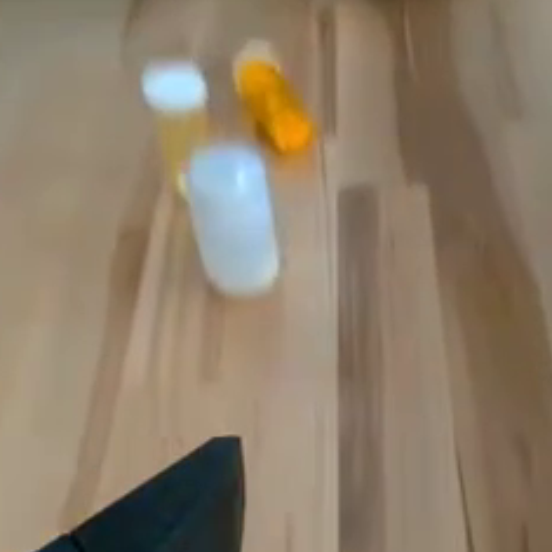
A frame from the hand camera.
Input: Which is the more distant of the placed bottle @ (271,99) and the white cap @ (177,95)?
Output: the placed bottle
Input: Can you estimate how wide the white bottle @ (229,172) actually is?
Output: 3.2 centimetres
